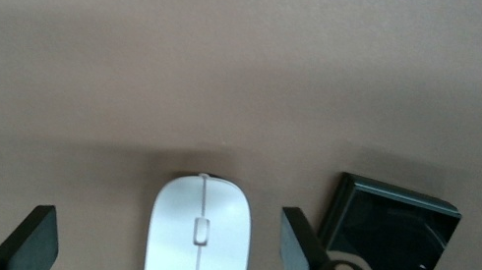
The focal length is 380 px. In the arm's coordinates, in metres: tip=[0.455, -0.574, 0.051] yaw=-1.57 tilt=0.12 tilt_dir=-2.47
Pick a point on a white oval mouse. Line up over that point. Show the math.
White oval mouse: pixel (200, 231)
Going straight down, the gripper lands at: (168, 195)
Offset right in the image ≈ 0.015 m
Offset up in the image ≈ -0.017 m
Image right, in the arm's axes = (cos(yaw), sin(yaw)) = (cos(-1.57), sin(-1.57)) = (0.001, -1.000)
Image up, in the arm's axes = (-sin(yaw), cos(yaw)) = (1.000, 0.001)
Move = offset right · image right + offset up · image up = 0.015 · (0.001, -1.000) + (-0.017) · (1.000, 0.001) = (-0.017, -0.015) m
Target = tip + move = (0.455, -0.574) + (-0.017, -0.015) = (0.438, -0.589) m
Distance to move = √((-0.017)² + (-0.015)²) = 0.023 m
Already lined up (within 0.02 m)? 0.023 ≥ 0.02, so no
